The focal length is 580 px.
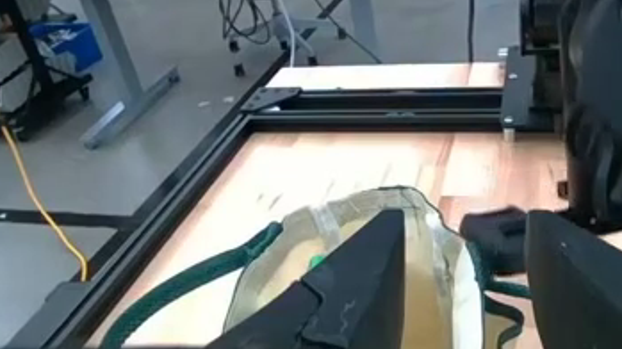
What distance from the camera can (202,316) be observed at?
19.04 inches

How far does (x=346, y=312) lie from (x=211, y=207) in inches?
21.59

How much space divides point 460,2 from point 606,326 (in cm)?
356.6

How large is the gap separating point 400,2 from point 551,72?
312.0cm

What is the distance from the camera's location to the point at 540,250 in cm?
8.9

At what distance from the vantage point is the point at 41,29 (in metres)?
3.270

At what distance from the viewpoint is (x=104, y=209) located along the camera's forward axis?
2280 mm

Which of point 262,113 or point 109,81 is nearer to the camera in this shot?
point 262,113

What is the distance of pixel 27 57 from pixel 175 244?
2.657m

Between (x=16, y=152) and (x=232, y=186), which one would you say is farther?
(x=16, y=152)

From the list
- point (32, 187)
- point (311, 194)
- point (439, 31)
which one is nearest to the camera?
point (311, 194)

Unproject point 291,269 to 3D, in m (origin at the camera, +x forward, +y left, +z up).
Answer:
(0.323, 0.009, -0.051)

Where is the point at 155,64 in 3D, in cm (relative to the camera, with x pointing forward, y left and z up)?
(338.8, 84.5, 61.7)

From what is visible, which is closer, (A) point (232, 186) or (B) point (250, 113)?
(A) point (232, 186)

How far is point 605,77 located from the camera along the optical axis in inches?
8.22

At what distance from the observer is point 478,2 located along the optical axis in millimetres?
3338

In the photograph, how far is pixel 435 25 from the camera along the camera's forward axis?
3.127 m

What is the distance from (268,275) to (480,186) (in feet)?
0.987

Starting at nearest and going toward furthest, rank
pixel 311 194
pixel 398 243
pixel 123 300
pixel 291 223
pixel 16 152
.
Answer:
pixel 398 243
pixel 291 223
pixel 123 300
pixel 311 194
pixel 16 152

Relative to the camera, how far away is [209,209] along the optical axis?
23.84 inches

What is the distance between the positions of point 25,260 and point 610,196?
2.142 metres

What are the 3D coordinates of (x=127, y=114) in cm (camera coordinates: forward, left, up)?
(284.2, 82.9, 28.1)

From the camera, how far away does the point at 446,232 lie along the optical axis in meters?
0.283
